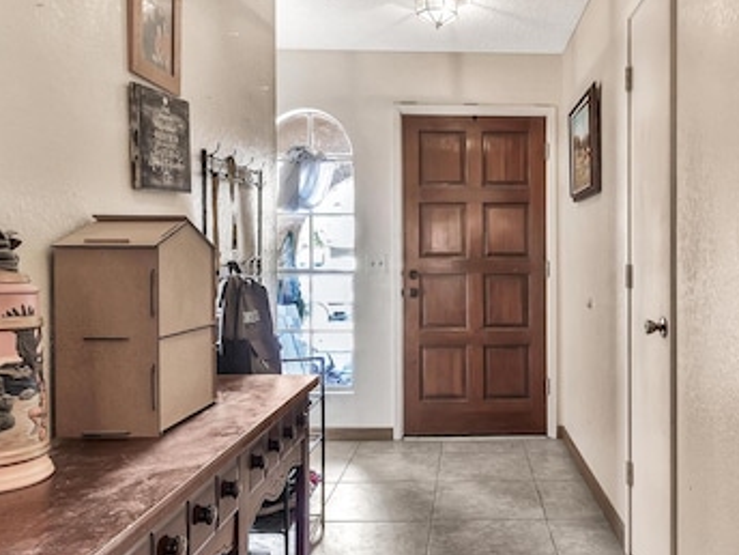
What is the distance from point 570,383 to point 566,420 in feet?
0.85

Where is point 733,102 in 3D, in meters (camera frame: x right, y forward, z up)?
(0.90, 1.47, 0.43)

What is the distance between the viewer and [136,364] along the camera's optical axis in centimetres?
149

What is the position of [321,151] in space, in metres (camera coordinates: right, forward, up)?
(-0.28, 4.34, 0.82)

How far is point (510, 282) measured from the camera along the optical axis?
425cm

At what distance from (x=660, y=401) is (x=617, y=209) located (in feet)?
3.18

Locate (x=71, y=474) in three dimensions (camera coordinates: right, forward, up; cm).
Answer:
(-52, 128, -35)

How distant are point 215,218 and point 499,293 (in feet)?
7.41

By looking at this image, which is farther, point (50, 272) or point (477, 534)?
point (477, 534)

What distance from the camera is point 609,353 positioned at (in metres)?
2.91

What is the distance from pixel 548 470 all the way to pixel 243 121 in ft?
8.02

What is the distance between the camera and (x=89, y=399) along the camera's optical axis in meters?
1.52

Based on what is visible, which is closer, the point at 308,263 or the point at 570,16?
the point at 570,16

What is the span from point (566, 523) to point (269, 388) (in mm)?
1635

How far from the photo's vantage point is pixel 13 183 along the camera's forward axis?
4.92ft

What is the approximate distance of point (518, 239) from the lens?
13.9 ft

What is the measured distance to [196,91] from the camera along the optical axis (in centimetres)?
236

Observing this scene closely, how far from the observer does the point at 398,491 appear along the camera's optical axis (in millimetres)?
3361

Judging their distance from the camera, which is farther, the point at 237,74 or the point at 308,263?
the point at 308,263

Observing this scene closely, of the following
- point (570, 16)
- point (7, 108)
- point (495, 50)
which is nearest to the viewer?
point (7, 108)

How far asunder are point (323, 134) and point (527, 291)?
5.53ft

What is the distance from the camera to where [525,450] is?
3971 mm

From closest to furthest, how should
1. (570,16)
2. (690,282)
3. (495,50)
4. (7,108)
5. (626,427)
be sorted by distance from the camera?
(7,108)
(690,282)
(626,427)
(570,16)
(495,50)
